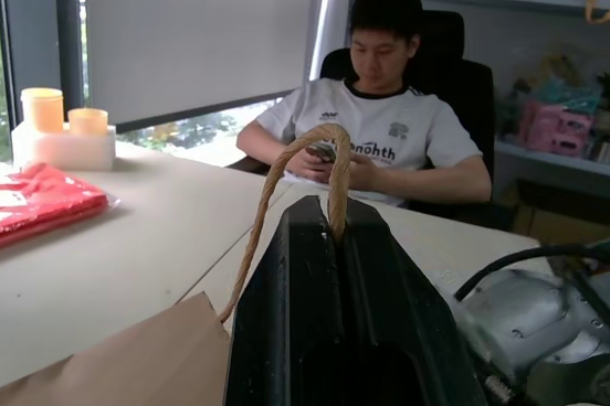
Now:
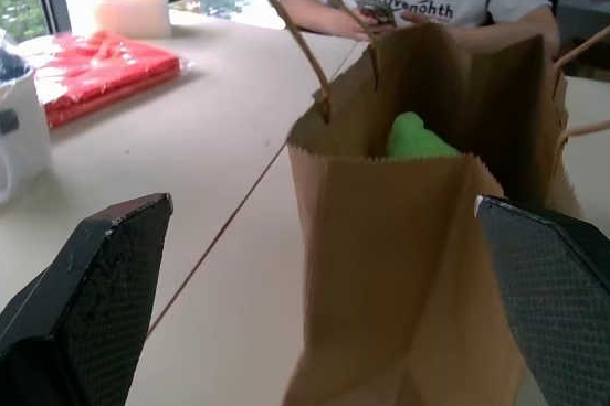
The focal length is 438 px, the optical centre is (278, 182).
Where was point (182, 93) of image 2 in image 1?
[101, 231]
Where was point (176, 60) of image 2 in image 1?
[103, 197]
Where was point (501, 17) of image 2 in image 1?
[438, 162]
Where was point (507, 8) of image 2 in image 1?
[444, 154]
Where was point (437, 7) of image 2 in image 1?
[380, 149]
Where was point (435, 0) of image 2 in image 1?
[379, 143]
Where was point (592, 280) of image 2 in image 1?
on the gripper
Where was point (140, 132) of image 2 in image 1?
[41, 274]
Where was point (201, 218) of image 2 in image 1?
[66, 381]
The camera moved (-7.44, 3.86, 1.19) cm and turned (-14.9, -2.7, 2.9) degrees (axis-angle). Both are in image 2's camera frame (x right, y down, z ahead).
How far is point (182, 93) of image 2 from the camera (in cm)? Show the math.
Same point in image 1: (101, 231)
Lens distortion: small
Without the rotation = (101, 231) rotated by (14.9, 2.7, -2.9) degrees = (124, 125)
Parallax in x = 124 − 182 = -58 px
Pixels from centre = 124 − 278 = -154 px
Depth = (focal length × move right − pixels from centre × move ahead) / parallax = (438 × (-7.44) − (-154) × 1.19) / (-58) = (-3258.72 − (-183.26)) / (-58) = -3075.46 / (-58) = 53.0 cm
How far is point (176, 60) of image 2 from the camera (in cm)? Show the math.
Same point in image 1: (103, 197)
Lens distortion: small
Without the rotation = (103, 197) rotated by (14.9, 2.7, -2.9) degrees = (121, 91)
Parallax in x = 121 − 176 = -55 px
Pixels from centre = 121 − 278 = -157 px
Depth = (focal length × move right − pixels from centre × move ahead) / parallax = (438 × (-7.44) − (-157) × 1.19) / (-55) = (-3258.72 − (-186.83)) / (-55) = -3071.89 / (-55) = 55.9 cm
